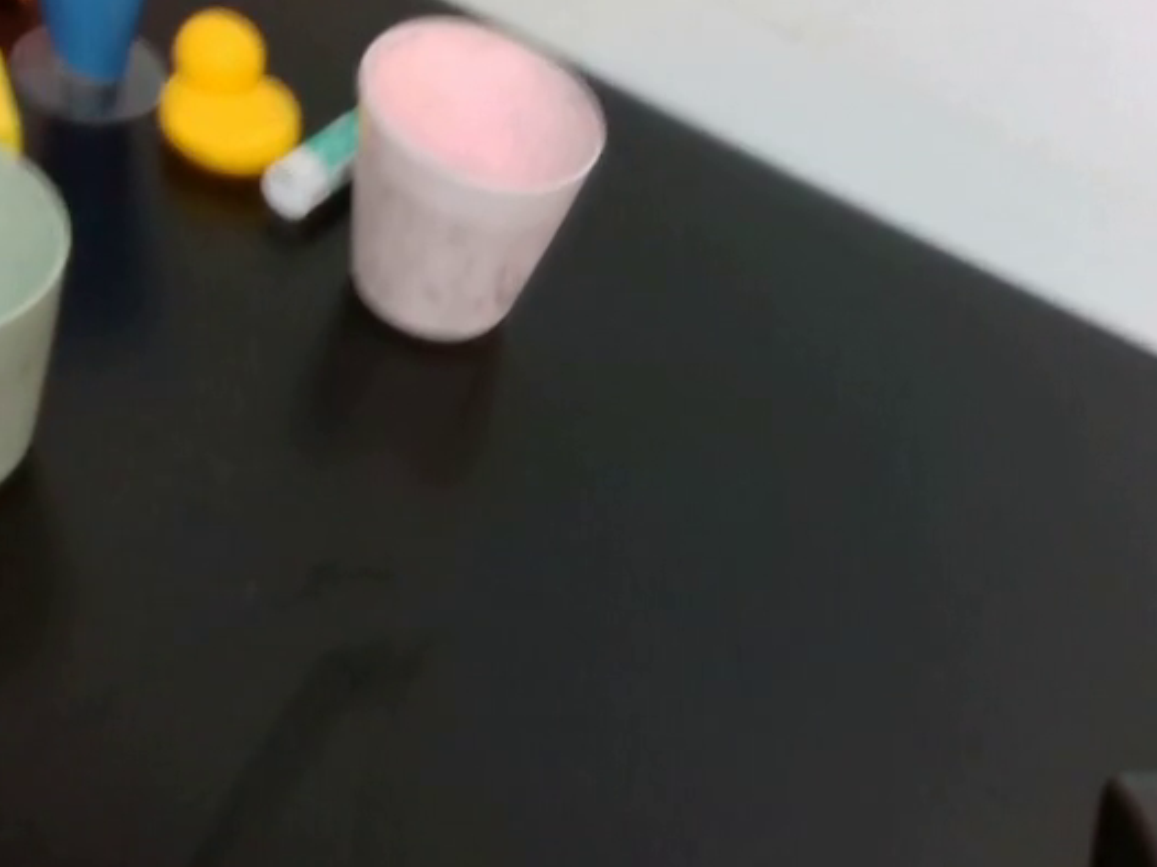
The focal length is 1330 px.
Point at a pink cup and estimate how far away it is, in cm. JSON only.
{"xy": [482, 139], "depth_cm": 48.9}
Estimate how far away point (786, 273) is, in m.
0.585
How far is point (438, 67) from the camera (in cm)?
47.6
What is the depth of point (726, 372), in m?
0.535
